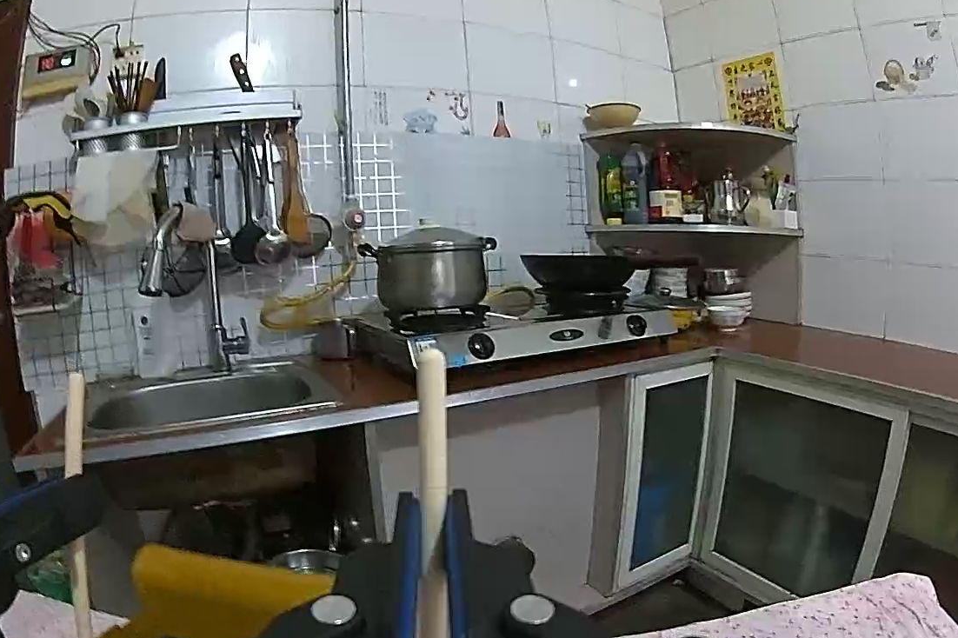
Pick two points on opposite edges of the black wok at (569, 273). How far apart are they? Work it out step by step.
True size ≈ 26.6 cm
Edges: (529, 273), (633, 273)
Size in the image = 633 − 529 = 104 px
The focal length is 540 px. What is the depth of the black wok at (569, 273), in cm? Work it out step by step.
Distance = focal length × true size / size in the image = 540 × 26.6 / 104 = 138.1 cm
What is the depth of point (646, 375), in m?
1.137
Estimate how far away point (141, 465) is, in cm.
84.2
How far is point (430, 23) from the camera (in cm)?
138.3
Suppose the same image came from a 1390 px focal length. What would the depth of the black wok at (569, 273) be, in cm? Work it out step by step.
Distance = focal length × true size / size in the image = 1390 × 26.6 / 104 = 355.5 cm
